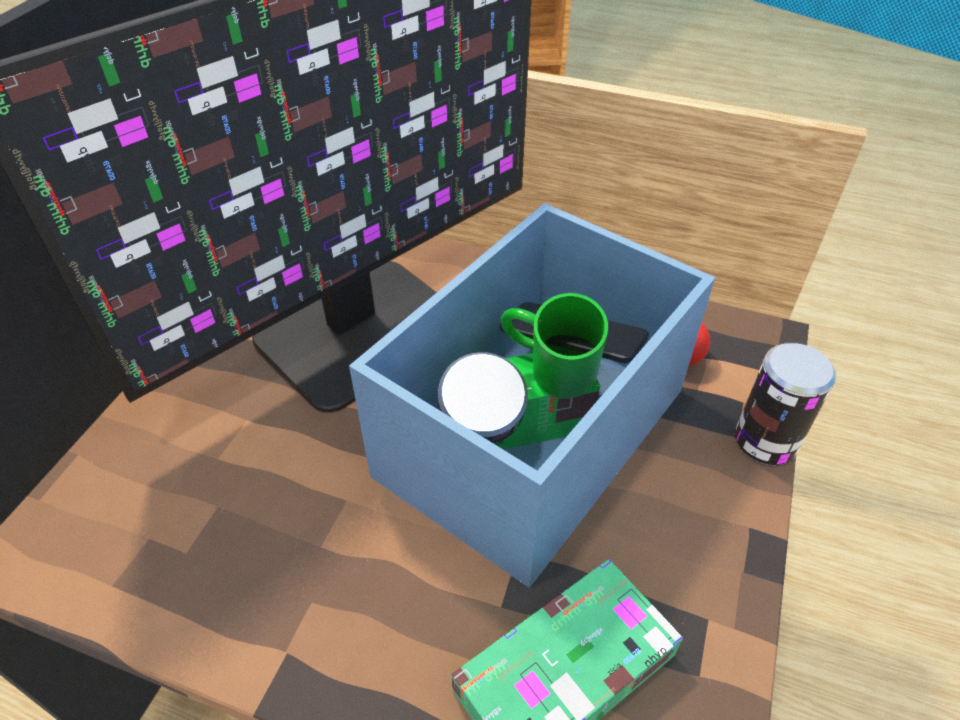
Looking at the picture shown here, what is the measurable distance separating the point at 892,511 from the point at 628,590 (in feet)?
3.456

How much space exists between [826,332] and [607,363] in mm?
1136

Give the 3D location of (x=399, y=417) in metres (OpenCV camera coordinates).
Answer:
(-0.069, 0.050, 0.646)

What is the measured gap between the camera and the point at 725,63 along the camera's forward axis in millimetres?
2723

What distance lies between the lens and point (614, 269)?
0.790 metres

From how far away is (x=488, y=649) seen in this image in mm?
612

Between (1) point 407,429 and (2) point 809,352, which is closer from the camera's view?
(1) point 407,429

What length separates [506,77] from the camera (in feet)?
2.742

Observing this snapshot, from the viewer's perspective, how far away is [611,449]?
0.702m

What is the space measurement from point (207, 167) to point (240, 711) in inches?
18.00

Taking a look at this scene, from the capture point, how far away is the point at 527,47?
83.3 cm

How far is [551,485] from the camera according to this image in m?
0.590

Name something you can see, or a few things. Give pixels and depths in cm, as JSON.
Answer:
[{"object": "box", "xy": [570, 655], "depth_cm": 60.8}, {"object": "can", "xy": [484, 395], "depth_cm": 70.0}]

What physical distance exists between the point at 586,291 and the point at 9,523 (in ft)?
2.083

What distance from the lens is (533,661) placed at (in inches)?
23.82

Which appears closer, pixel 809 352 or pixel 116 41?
pixel 116 41

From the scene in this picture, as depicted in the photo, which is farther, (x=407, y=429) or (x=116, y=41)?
(x=407, y=429)

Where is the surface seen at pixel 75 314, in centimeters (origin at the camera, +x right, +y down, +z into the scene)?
(-45.8, -5.2, 84.8)
